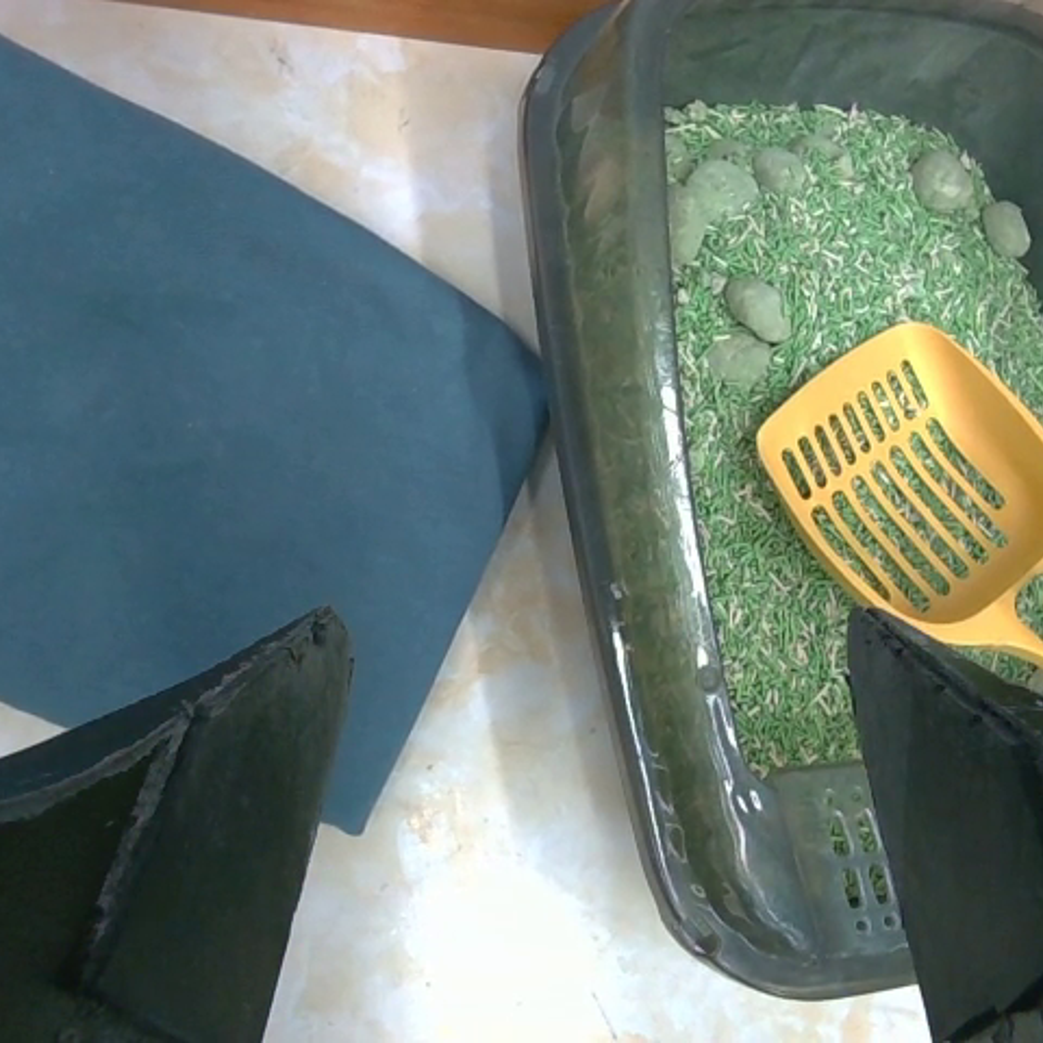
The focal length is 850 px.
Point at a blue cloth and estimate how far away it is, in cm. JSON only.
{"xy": [194, 418], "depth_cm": 27.8}
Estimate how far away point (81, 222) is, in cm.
25.9
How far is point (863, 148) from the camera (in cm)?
37.1
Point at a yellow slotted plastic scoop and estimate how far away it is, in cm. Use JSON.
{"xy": [922, 483], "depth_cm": 34.2}
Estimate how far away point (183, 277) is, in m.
0.274
